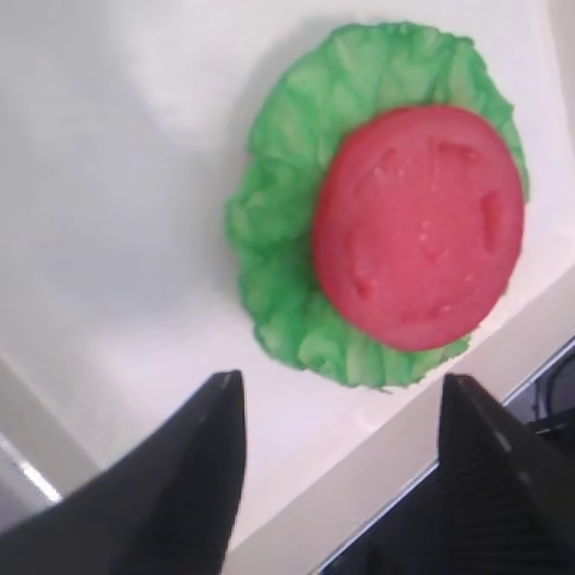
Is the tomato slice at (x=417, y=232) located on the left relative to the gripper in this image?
No

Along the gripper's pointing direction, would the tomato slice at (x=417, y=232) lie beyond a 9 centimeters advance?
No

